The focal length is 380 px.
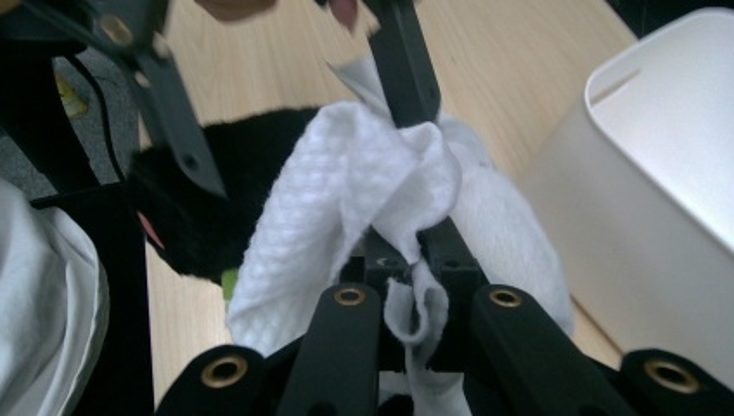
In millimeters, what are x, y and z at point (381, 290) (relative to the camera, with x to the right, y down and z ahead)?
(3, 18, 83)

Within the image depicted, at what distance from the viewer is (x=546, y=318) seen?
6.5 cm

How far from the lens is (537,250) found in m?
0.127

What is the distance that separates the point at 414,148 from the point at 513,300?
45 mm

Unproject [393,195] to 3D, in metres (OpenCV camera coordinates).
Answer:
(0.007, -0.003, 0.095)

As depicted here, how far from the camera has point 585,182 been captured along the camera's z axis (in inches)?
9.38

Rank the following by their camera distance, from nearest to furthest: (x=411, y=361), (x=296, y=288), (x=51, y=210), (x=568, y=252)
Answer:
(x=411, y=361) → (x=296, y=288) → (x=568, y=252) → (x=51, y=210)

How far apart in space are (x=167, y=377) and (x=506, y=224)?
0.862 feet

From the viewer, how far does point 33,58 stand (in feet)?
1.184

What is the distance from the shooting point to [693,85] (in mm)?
328

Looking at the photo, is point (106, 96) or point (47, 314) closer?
point (47, 314)

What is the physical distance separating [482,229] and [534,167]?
0.195 metres

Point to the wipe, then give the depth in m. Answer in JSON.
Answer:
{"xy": [347, 174], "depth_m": 0.094}

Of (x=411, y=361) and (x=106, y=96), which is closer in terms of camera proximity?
(x=411, y=361)

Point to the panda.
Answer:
(203, 226)

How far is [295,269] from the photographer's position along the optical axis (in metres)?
0.098

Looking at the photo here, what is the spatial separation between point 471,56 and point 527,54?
7.1 centimetres

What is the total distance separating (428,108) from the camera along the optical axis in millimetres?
111

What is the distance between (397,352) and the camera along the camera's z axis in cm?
7.8
